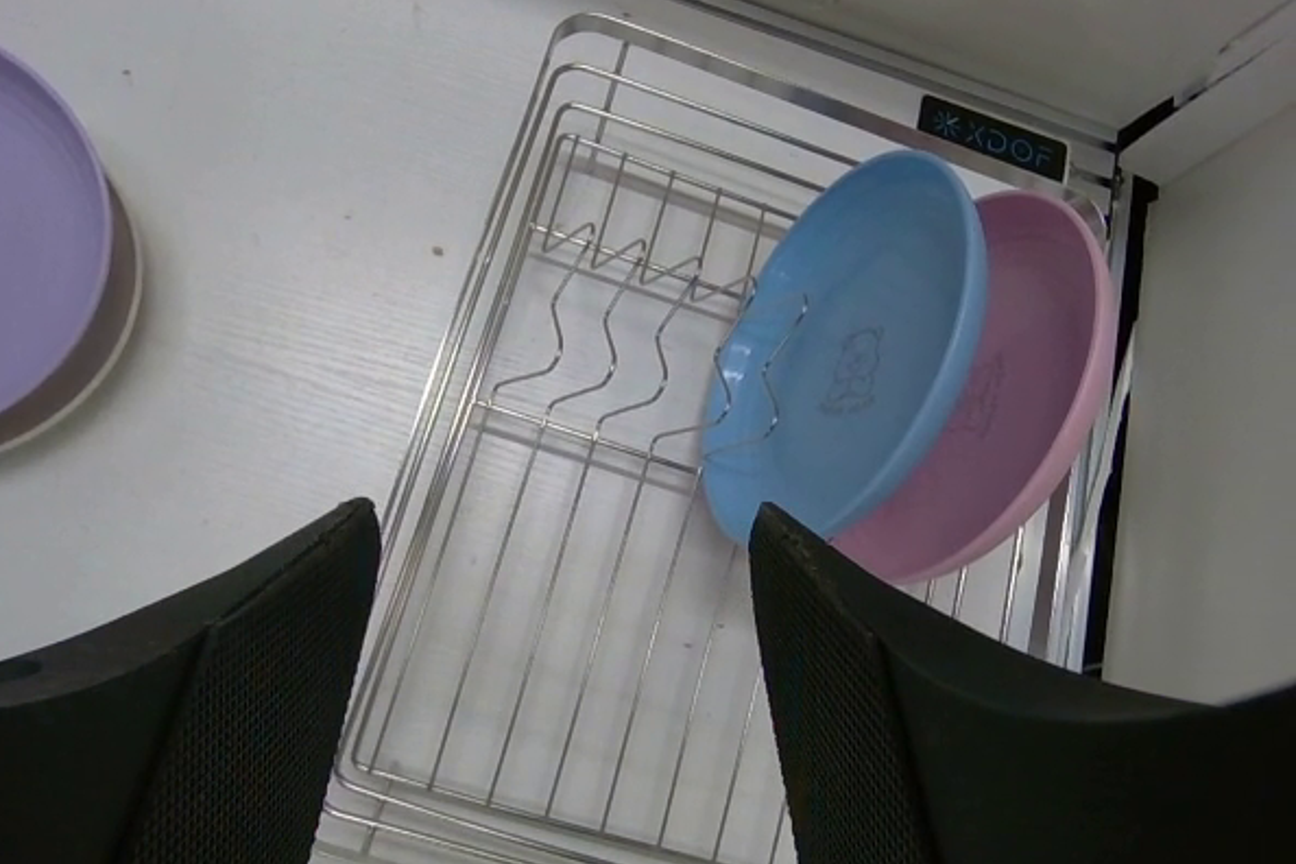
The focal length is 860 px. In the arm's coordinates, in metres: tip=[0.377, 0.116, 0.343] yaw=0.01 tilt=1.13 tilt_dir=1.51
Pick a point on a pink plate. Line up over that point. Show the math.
Pink plate: pixel (1013, 437)
Where the gripper would land: (498, 597)
Gap right in the picture ≈ 0.214 m
Gap up in the picture ≈ 0.066 m
Picture right, in the arm's axes = (cos(yaw), sin(yaw)) = (cos(0.01), sin(0.01)) = (1.000, 0.010)
Picture up, in the arm's axes = (-sin(yaw), cos(yaw)) = (-0.010, 1.000)
Move = gap right · picture right + gap up · picture up = 0.214 · (1.000, 0.010) + 0.066 · (-0.010, 1.000) = (0.213, 0.068) m
New position = tip + move = (0.377, 0.116) + (0.213, 0.068) = (0.590, 0.184) m
Length of the move = √(0.213² + 0.068²) = 0.224 m
Lined up to begin with (within 0.02 m)? 0.224 ≥ 0.02, so no
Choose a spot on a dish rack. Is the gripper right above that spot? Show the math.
Dish rack: pixel (557, 751)
Where the gripper would land: (498, 597)
Gap right in the picture ≈ 0.033 m
Gap up in the picture ≈ -0.080 m
Picture right, in the arm's axes = (cos(yaw), sin(yaw)) = (cos(0.01), sin(0.01)) = (1.000, 0.010)
Picture up, in the arm's axes = (-sin(yaw), cos(yaw)) = (-0.010, 1.000)
Move = gap right · picture right + gap up · picture up = 0.033 · (1.000, 0.010) + (-0.080) · (-0.010, 1.000) = (0.034, -0.080) m
New position = tip + move = (0.377, 0.116) + (0.034, -0.080) = (0.411, 0.036) m
Length of the move = √(0.034² + (-0.080)²) = 0.087 m
Lined up (within 0.02 m)? 0.087 ≥ 0.02, so no
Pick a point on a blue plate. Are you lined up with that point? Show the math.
Blue plate: pixel (847, 354)
Where the gripper would land: (498, 597)
Gap right in the picture ≈ 0.160 m
Gap up in the picture ≈ 0.114 m
Picture right, in the arm's axes = (cos(yaw), sin(yaw)) = (cos(0.01), sin(0.01)) = (1.000, 0.010)
Picture up, in the arm's axes = (-sin(yaw), cos(yaw)) = (-0.010, 1.000)
Move = gap right · picture right + gap up · picture up = 0.160 · (1.000, 0.010) + 0.114 · (-0.010, 1.000) = (0.159, 0.116) m
New position = tip + move = (0.377, 0.116) + (0.159, 0.116) = (0.536, 0.232) m
Length of the move = √(0.159² + 0.116²) = 0.197 m
Lined up (within 0.02 m)? 0.197 ≥ 0.02, so no
